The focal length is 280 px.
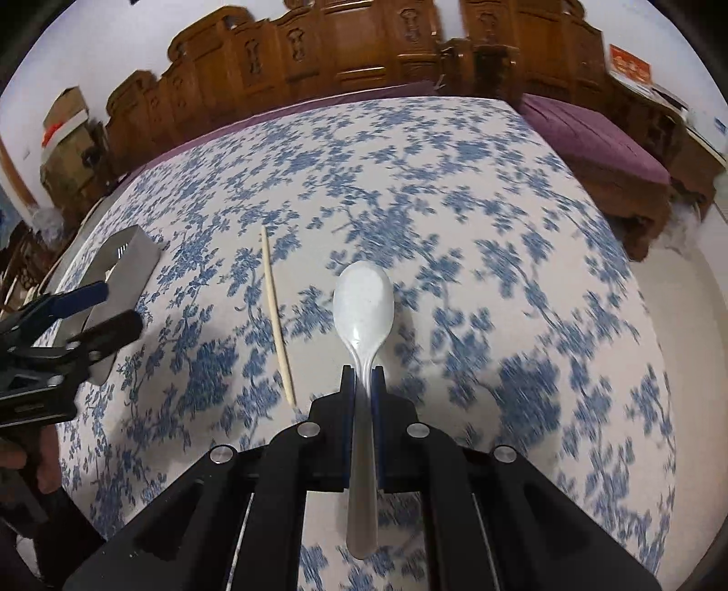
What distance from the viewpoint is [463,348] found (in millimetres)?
172

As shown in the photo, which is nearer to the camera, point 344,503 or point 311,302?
point 344,503

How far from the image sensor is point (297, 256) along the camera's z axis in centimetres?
24.4

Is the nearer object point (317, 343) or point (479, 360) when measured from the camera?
point (479, 360)

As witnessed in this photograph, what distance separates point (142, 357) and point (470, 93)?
77.0cm

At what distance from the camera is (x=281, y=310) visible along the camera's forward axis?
0.214 m

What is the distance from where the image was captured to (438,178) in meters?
0.276

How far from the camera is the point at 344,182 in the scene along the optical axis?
299 millimetres

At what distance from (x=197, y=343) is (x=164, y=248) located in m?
0.198

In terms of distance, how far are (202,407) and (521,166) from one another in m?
0.414

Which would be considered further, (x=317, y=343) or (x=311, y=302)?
(x=311, y=302)

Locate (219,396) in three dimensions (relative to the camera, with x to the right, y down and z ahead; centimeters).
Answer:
(-10.7, 6.7, 18.2)

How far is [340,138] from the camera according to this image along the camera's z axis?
1.240ft

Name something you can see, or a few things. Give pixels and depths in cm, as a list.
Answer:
- white spoon [363,305]: 13.8 cm
- tray [132,255]: 25.4 cm
- chopstick [274,315]: 21.1 cm

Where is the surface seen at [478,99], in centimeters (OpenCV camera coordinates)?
(24.4, -43.5, 43.1)

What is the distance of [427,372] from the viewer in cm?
16.8

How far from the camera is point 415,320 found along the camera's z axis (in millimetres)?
189

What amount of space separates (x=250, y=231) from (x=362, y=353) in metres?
0.223
